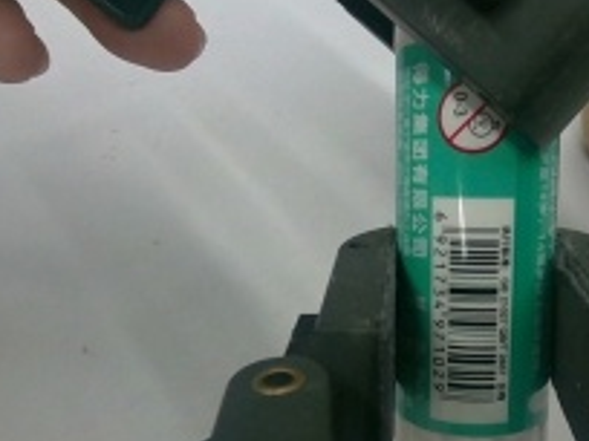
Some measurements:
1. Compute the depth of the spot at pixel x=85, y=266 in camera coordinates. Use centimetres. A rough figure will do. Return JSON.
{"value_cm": 22}
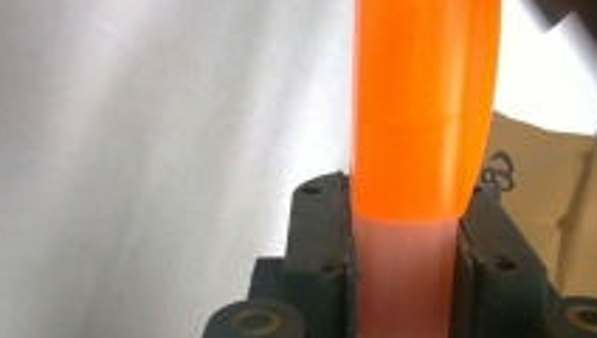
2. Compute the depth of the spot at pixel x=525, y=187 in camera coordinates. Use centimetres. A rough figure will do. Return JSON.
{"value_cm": 18}
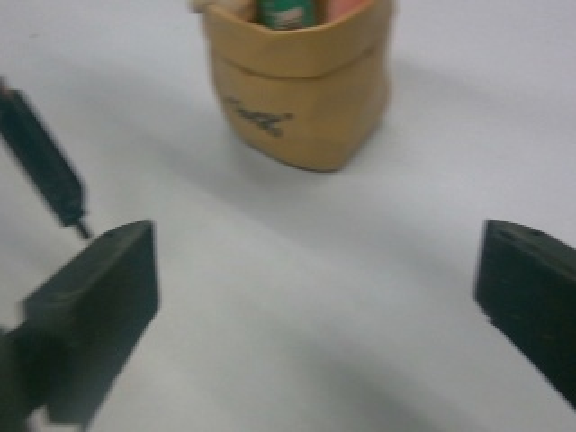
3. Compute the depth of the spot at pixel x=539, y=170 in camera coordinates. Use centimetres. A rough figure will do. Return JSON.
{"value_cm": 17}
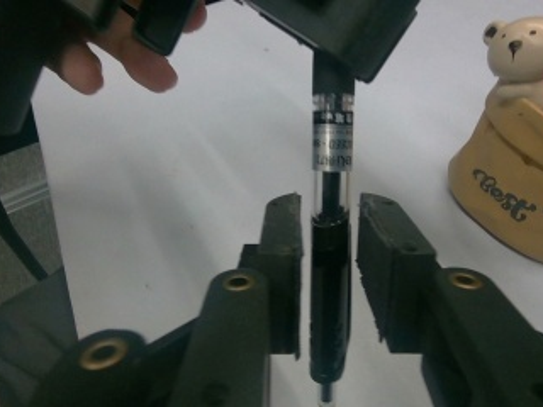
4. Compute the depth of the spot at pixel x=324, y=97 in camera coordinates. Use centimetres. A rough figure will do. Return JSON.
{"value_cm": 8}
